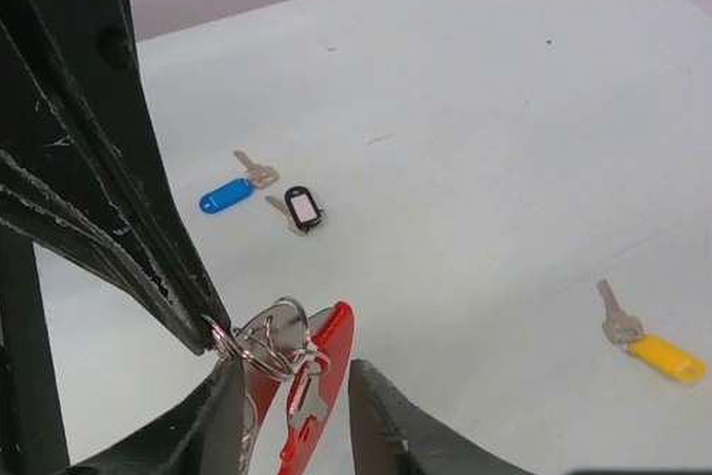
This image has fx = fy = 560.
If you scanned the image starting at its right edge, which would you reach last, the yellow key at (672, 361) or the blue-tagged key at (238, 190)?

the blue-tagged key

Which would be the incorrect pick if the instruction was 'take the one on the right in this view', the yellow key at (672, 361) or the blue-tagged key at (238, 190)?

the blue-tagged key

